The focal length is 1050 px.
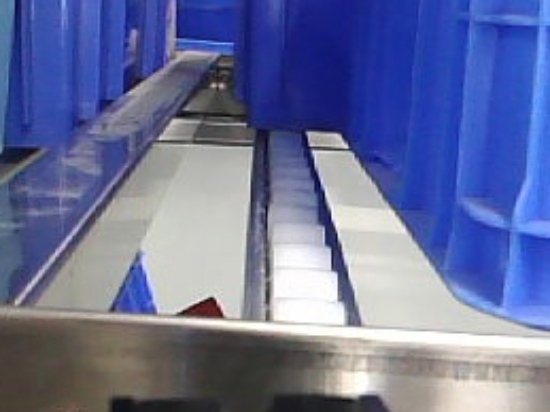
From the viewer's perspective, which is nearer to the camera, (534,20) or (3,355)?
(3,355)

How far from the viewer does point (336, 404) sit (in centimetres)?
10.7

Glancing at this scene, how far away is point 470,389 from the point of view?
229 mm

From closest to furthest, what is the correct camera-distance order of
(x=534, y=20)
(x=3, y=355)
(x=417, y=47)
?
(x=3, y=355)
(x=534, y=20)
(x=417, y=47)

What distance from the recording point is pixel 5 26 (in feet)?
1.664

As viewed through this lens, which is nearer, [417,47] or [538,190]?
[538,190]

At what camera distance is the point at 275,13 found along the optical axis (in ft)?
2.267

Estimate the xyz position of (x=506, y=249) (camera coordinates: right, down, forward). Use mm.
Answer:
(65, 12, 298)

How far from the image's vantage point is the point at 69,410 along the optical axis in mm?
227

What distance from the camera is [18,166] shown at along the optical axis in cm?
50.5

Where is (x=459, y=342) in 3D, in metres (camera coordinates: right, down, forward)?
(0.040, 0.030, 0.229)

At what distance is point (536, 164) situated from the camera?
0.290 m

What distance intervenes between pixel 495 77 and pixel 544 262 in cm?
5.8

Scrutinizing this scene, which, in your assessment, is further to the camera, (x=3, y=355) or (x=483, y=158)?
(x=483, y=158)

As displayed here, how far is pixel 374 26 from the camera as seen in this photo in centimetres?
56.9

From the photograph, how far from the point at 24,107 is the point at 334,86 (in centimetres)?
23.9

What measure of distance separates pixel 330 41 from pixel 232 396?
19.38 inches

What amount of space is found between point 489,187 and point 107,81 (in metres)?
0.383

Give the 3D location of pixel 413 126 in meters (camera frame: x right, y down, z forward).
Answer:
(0.054, -0.032, 0.414)

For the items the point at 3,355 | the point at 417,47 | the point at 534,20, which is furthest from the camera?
the point at 417,47

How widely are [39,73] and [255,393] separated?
346 mm

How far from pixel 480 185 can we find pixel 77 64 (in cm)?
30.1

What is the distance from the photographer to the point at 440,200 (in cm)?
35.8
